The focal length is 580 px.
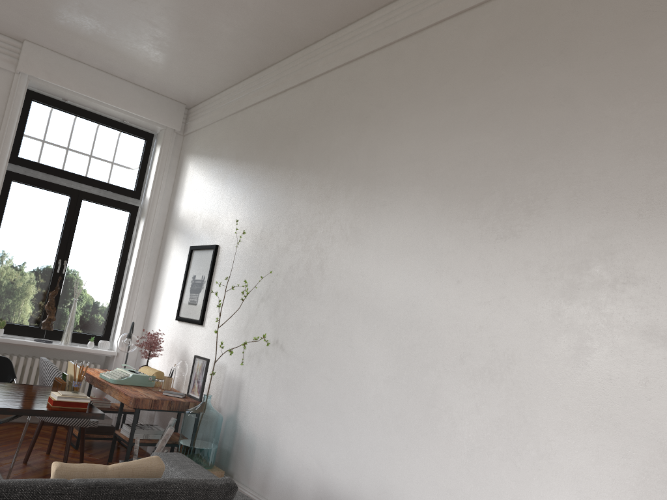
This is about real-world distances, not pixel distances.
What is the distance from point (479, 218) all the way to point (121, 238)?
5113 millimetres

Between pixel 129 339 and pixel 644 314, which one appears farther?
pixel 129 339

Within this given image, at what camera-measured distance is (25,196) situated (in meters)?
6.41

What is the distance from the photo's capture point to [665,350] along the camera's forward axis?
2.34 m

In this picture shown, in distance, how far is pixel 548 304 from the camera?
2.79 m

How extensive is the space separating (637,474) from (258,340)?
2897 mm

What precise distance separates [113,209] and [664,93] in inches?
239

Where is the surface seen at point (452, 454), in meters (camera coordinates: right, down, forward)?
(0.63, 1.01, 3.04)

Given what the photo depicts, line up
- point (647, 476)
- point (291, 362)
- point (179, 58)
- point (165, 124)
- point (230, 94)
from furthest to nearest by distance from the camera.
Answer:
1. point (165, 124)
2. point (230, 94)
3. point (179, 58)
4. point (291, 362)
5. point (647, 476)

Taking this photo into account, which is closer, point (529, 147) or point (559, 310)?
point (559, 310)

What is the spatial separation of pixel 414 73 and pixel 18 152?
4.68 meters

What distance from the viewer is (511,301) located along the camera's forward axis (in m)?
2.96

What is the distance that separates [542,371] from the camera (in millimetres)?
2740

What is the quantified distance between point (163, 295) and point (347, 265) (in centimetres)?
330

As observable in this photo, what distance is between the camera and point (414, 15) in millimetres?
4047

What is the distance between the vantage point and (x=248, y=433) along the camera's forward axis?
4.62 meters

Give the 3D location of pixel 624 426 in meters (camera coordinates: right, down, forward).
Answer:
(1.21, 0.68, 2.40)

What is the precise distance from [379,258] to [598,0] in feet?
6.23

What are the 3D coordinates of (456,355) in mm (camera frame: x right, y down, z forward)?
(672, 507, 3161)

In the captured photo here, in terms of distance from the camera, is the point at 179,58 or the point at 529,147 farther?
the point at 179,58

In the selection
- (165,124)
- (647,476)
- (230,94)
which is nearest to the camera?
(647,476)

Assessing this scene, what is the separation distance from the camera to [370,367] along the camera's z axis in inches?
145

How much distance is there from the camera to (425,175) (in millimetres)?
3663
